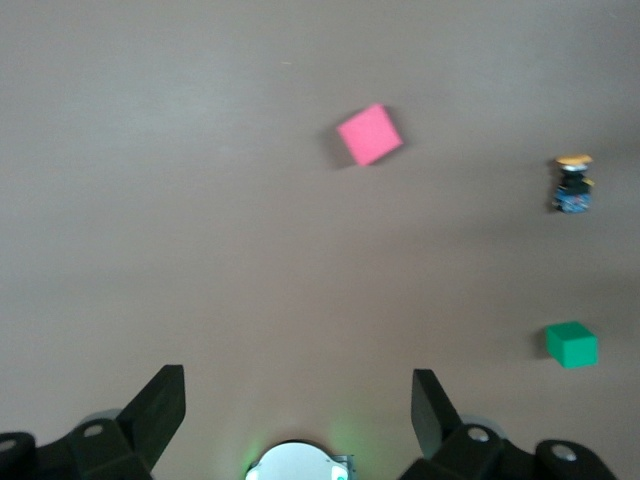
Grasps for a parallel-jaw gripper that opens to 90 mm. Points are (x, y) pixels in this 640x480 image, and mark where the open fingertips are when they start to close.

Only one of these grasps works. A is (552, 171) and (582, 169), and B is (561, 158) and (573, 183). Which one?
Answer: A

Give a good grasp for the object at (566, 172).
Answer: [[548, 185], [592, 180]]

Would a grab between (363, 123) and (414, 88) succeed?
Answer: No

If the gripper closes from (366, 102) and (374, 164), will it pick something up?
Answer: Yes

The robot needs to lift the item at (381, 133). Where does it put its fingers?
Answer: [[343, 150], [394, 119]]

